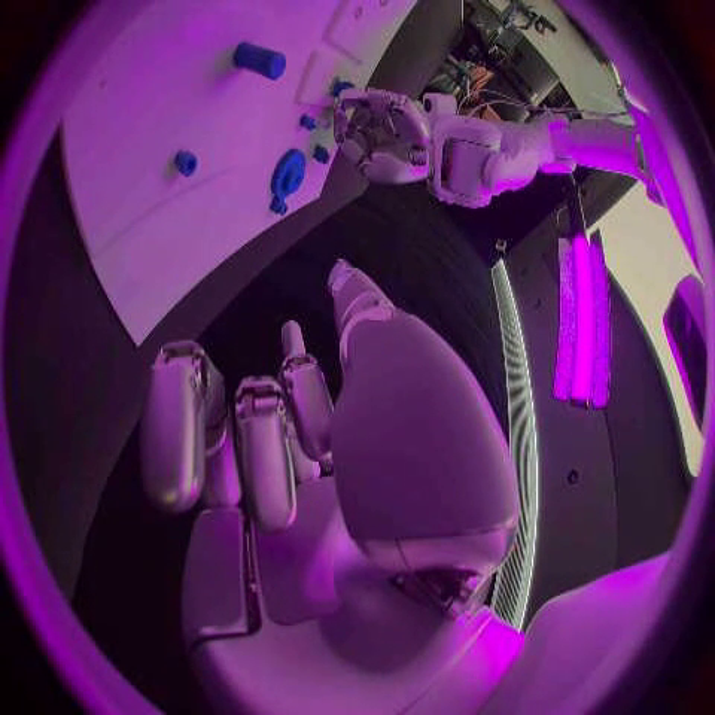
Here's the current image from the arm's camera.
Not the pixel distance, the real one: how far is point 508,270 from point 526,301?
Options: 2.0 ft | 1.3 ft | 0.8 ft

2.0 ft

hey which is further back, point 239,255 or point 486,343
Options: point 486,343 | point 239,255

point 486,343

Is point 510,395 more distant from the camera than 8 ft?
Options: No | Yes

No

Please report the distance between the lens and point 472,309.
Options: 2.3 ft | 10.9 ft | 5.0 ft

5.0 ft

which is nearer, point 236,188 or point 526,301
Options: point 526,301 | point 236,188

point 236,188

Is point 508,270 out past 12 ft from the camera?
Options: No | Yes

No

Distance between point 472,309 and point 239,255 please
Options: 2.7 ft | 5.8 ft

5.8 ft

